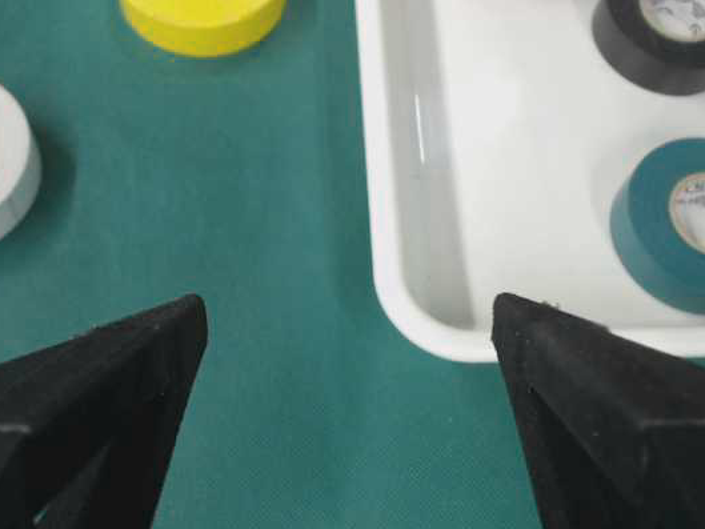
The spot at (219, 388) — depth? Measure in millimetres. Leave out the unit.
305
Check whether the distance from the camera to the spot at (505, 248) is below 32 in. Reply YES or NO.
YES.
